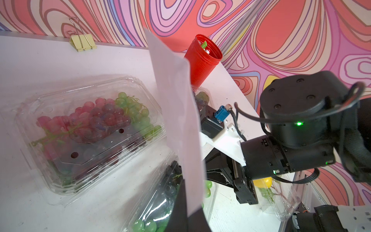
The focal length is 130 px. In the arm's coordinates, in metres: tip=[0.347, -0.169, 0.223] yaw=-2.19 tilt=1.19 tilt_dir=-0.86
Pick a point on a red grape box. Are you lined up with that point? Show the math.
Red grape box: at (88, 130)
Spot straight below the gripper: (128, 207)
Offset right in the image ≈ -0.101 m
Offset up in the image ≈ 0.096 m
Image right, in the arm's axes = (cos(yaw), sin(yaw)) = (cos(-2.19), sin(-2.19)) = (-0.580, -0.814)
Image up, in the arm's axes = (-sin(yaw), cos(yaw)) = (0.814, -0.580)
Move = offset right × image right + offset up × image up = -0.101 × (-0.580, -0.814) + 0.096 × (0.814, -0.580) = (0.137, 0.027) m
Target = tip + move = (0.347, -0.169) + (0.137, 0.027) = (0.484, -0.142) m
Length of the move = √(0.137² + 0.027²) = 0.140 m
Lined up (within 0.02 m)? 0.140 ≥ 0.02, so no
